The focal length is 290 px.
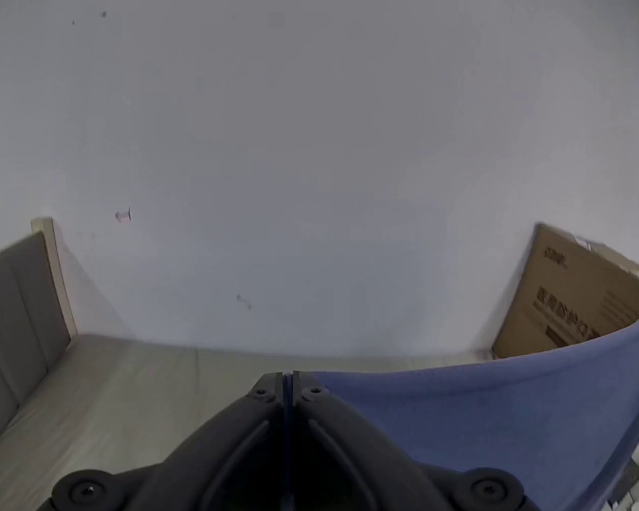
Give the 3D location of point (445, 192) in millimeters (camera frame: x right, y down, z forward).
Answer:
(342, -169, 727)

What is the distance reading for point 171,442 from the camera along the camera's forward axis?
1.553ft

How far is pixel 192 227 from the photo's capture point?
26.28 inches

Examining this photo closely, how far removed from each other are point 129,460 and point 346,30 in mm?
1056

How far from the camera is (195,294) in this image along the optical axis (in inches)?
28.87

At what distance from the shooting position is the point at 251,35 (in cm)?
51.8

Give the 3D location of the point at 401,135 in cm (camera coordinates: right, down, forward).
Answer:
(20.6, -29.2, 65.6)

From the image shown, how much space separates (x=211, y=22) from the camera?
488 millimetres

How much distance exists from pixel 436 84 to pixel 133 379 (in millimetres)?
1091

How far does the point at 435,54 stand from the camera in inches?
22.98

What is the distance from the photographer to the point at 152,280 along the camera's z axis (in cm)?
70.0

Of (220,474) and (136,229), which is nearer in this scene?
(220,474)

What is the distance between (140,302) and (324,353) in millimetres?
574

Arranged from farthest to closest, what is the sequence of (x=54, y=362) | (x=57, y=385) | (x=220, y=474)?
1. (x=54, y=362)
2. (x=57, y=385)
3. (x=220, y=474)

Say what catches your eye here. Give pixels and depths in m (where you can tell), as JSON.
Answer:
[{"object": "shirt", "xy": [483, 424]}, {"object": "beige mattress", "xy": [92, 415], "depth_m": 0.459}]

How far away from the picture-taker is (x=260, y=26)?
51.2 cm

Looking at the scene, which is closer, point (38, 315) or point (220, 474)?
point (220, 474)

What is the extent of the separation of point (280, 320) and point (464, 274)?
57.5cm
